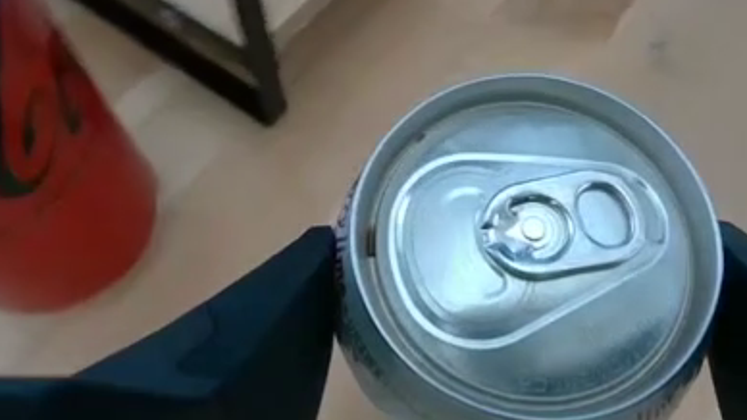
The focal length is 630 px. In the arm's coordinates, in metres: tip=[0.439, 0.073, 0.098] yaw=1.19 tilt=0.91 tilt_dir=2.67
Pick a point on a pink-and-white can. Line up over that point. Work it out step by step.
Pink-and-white can: at (528, 245)
Where the gripper would land: (484, 254)
Error right in the image ≈ 0.002 m
Error up in the image ≈ -0.007 m
Image right, in the arm's axes = (cos(yaw), sin(yaw)) = (cos(1.19), sin(1.19)) = (0.372, 0.928)
Image up, in the arm's axes = (-sin(yaw), cos(yaw)) = (-0.928, 0.372)
Move = error right · image right + error up · image up = 0.002 · (0.372, 0.928) + (-0.007) · (-0.928, 0.372) = (0.007, -0.001) m
Target = tip + move = (0.439, 0.073) + (0.007, -0.001) = (0.446, 0.072) m
Length of the move = √(0.007² + (-0.001)²) = 0.007 m
Lined up already (within 0.02 m)? 0.007 < 0.02, so yes
